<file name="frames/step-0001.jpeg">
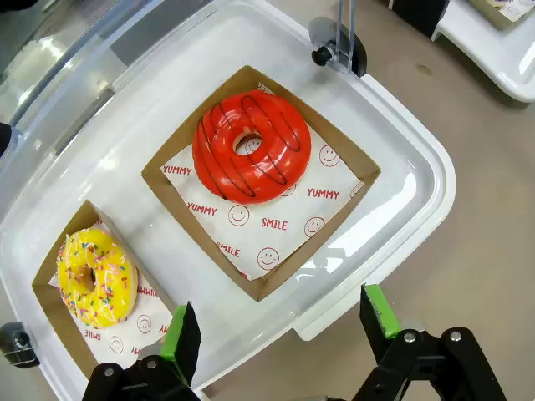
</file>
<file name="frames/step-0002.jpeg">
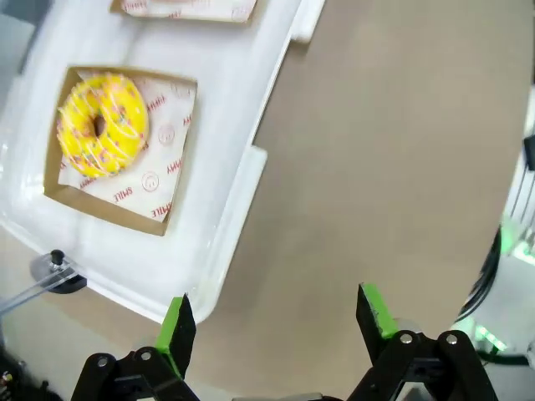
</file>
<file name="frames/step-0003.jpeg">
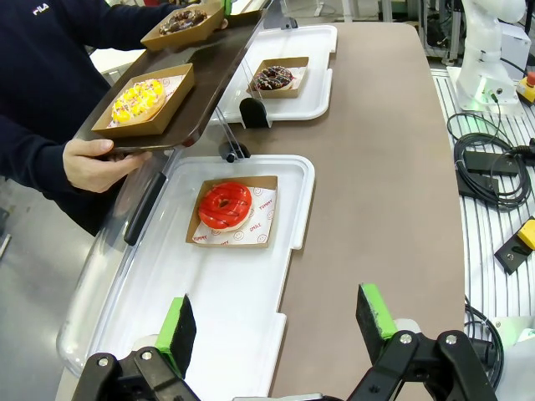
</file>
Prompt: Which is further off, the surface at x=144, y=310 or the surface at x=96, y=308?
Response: It would be the surface at x=144, y=310.

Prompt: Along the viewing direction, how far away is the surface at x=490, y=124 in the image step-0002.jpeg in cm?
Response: Somewhere near 24.1 centimetres.

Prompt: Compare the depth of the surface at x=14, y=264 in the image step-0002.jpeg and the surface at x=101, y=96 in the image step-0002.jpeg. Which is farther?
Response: I'd go with the surface at x=14, y=264 in the image step-0002.jpeg.

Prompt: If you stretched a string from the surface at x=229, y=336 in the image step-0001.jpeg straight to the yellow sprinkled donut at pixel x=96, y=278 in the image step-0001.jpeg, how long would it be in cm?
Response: It comes to 12.3 centimetres.

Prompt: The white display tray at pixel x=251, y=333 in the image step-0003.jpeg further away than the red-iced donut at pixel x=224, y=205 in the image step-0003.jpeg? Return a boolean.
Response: false

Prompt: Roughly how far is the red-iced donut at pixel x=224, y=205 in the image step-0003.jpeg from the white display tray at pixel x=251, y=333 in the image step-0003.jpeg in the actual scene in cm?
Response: It comes to 21.4 centimetres.

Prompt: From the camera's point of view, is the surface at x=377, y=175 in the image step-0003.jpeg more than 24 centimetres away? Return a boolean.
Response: true

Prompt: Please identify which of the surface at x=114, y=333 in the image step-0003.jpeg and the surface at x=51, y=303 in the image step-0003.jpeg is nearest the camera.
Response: The surface at x=114, y=333 in the image step-0003.jpeg is the nearer one.

